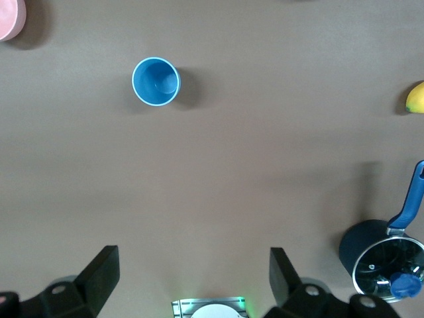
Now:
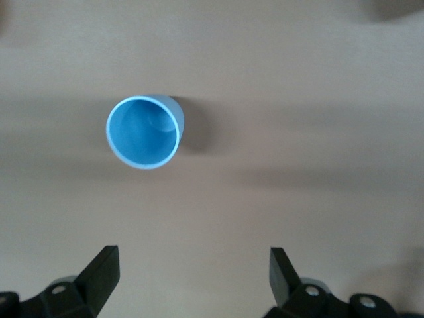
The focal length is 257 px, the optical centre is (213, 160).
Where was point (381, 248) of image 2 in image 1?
[335, 168]
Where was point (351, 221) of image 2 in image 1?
[309, 148]
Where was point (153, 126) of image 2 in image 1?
[158, 90]
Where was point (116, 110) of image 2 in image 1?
[137, 68]
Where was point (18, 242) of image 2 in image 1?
[60, 196]
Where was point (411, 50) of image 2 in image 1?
[324, 19]
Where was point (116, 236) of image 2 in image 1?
[136, 182]
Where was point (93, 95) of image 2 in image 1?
[114, 72]
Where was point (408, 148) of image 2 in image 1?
[338, 87]
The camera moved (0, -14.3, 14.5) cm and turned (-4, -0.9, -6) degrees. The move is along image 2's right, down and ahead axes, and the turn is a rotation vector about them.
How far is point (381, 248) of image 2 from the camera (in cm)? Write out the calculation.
Same point in image 1: (335, 168)
Lens distortion: small
Without the rotation = (335, 168) rotated by (4, 0.9, 6) degrees = (339, 163)
Parallax in y = 163 - 248 = -85 px
Pixels from centre = 163 - 160 = 3 px
Depth = (focal length * move down - pixels from centre * move ahead) / parallax = (257 * (-14.3) - 3 * 14.5) / (-85) = (-3675.1 - 43.5) / (-85) = -3718.6 / (-85) = 43.7 cm
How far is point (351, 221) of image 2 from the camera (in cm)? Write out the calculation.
Same point in image 1: (309, 148)
Lens distortion: small
Without the rotation = (309, 148) rotated by (4, 0.9, 6) degrees = (316, 140)
Parallax in y = 140 - 221 = -81 px
Pixels from centre = 140 - 160 = -20 px
Depth = (focal length * move down - pixels from centre * move ahead) / parallax = (257 * (-14.3) - (-20) * 14.5) / (-81) = (-3675.1 - (-290)) / (-81) = -3385.1 / (-81) = 41.8 cm
